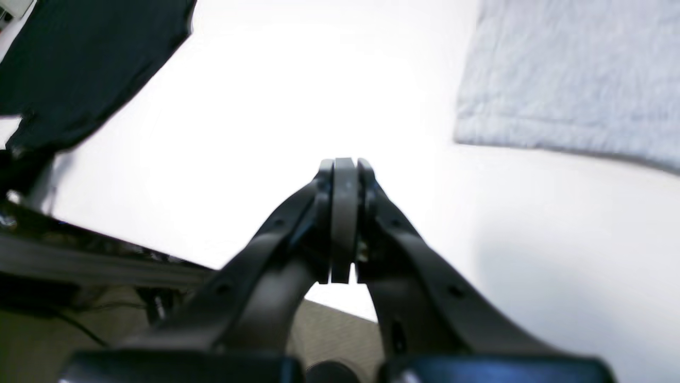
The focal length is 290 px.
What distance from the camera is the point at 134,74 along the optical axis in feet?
1.219

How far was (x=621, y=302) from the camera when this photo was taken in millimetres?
152

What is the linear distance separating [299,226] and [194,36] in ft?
1.236

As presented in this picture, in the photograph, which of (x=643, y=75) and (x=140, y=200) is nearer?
(x=643, y=75)

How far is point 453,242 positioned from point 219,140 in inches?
9.28

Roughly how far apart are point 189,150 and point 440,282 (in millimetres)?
298

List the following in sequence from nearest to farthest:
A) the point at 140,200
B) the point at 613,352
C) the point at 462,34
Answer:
the point at 613,352, the point at 462,34, the point at 140,200

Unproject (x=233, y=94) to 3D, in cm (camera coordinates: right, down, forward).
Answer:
(-11.3, -10.1, 29.1)

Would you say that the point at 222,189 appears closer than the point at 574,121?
No

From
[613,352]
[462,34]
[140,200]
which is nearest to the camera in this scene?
[613,352]

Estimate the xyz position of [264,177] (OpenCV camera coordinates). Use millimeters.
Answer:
(-71, -15, 254)

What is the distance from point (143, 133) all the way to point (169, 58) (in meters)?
0.102

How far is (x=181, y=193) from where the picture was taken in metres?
0.286

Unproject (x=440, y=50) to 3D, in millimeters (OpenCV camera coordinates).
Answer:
(75, -113, 227)

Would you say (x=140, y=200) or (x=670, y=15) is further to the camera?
(x=140, y=200)

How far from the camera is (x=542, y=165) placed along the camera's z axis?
0.185m

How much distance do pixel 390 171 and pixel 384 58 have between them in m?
0.101

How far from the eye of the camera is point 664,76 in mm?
161

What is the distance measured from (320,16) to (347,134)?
0.136 metres

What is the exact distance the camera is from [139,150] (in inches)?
12.99

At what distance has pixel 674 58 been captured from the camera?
0.528 feet

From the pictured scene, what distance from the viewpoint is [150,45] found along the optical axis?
0.376m

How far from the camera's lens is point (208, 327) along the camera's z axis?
0.052m
